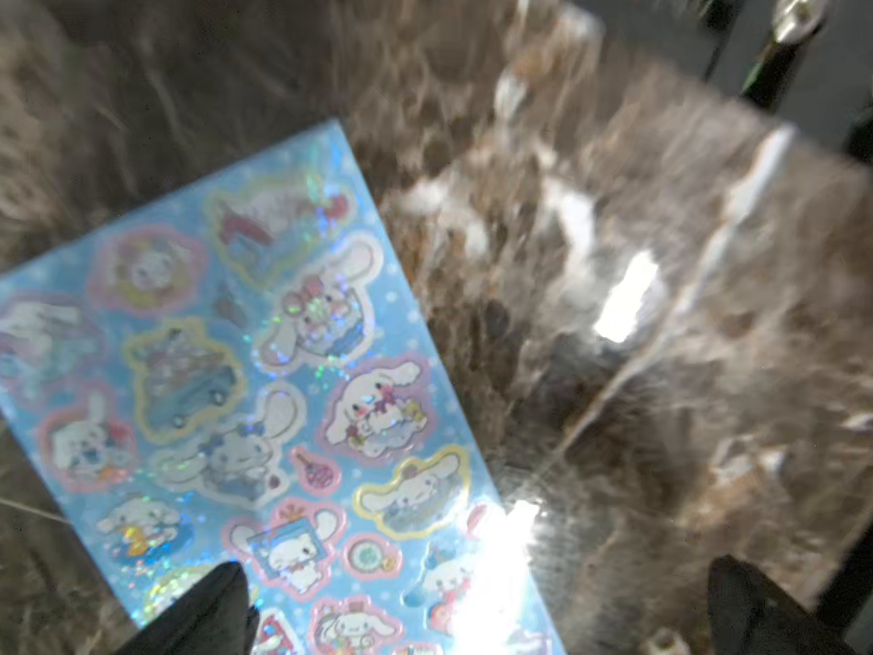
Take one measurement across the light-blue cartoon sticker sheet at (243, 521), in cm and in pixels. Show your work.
Actual size: about 8.8 cm
Opposite edges: (113, 588), (460, 411)
Size in pixels = sqrt((460 - 113)^2 + (588 - 411)^2) = 390 px
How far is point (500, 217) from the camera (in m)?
0.094
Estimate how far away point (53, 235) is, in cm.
9.0
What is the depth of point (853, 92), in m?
0.099
